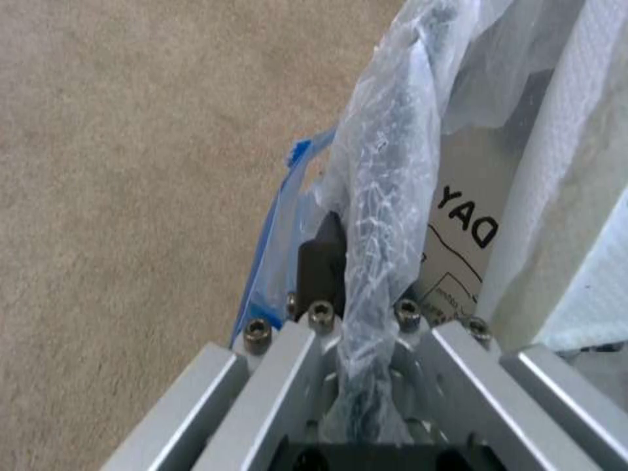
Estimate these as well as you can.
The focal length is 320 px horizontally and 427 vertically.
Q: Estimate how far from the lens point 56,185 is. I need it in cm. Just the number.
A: 37.4
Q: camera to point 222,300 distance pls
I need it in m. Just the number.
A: 0.369
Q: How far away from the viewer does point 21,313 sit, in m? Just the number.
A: 0.323
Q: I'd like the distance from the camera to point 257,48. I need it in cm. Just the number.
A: 50.9
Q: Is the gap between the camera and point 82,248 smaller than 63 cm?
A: Yes
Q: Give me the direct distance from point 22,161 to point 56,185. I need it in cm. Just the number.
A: 4.6
